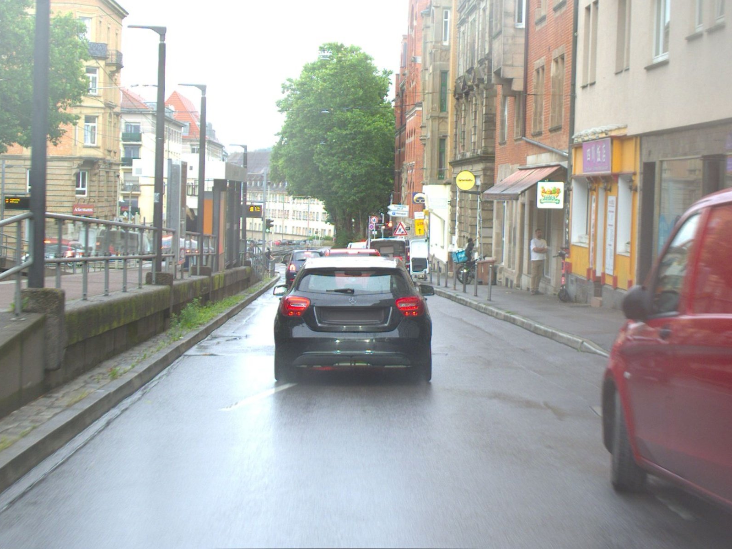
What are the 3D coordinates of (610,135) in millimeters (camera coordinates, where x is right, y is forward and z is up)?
(5289, 34054, 2984)

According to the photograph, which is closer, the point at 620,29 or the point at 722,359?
the point at 722,359

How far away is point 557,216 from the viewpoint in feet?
154

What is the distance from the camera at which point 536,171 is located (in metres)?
47.3

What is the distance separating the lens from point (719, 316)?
762 centimetres

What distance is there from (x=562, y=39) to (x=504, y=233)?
17499 millimetres

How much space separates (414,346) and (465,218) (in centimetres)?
5976

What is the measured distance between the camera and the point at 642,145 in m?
32.8

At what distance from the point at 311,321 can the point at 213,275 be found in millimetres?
16354

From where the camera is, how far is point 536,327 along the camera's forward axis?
29154 mm

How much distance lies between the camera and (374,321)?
657 inches

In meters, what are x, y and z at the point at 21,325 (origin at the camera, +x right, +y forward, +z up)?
(-2.85, 12.92, -0.42)

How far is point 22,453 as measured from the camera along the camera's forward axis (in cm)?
1015

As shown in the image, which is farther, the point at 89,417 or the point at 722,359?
the point at 89,417

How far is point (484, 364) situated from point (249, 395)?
4485mm

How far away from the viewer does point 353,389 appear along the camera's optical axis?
16673mm

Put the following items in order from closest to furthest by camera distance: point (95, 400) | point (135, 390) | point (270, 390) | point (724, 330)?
point (724, 330)
point (95, 400)
point (135, 390)
point (270, 390)

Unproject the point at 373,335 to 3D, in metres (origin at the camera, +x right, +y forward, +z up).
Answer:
(0.08, 16.68, -0.65)

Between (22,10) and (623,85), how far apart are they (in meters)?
41.0

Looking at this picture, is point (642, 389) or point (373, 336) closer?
point (642, 389)

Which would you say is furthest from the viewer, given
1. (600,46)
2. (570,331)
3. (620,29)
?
(600,46)

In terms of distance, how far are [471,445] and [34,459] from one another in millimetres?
3409

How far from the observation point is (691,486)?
8.97 meters
